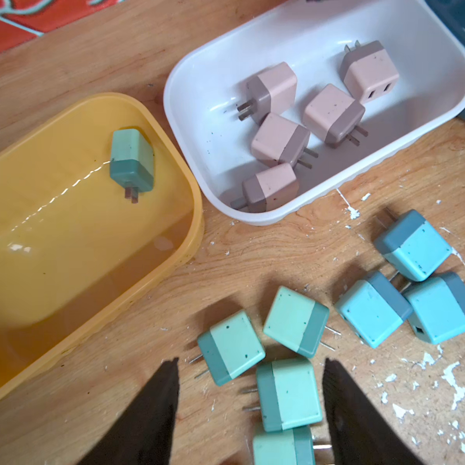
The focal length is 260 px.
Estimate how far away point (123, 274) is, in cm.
25.4
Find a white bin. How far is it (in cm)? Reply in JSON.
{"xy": [300, 34], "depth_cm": 26.6}
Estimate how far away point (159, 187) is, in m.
0.273
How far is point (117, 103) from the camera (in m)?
0.233
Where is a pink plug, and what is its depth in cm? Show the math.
Position in the image: (272, 86)
Opposite edges: (238, 109), (297, 80)
Size in pixels = sqrt((297 - 238)^2 + (109 - 80)^2) = 66 px
Physical size: about 6.1 cm
Depth = focal length * physical size / size in pixels = 260 * 6.1 / 66 = 24.0 cm
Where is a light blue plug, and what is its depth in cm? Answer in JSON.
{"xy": [411, 246], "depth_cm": 22.0}
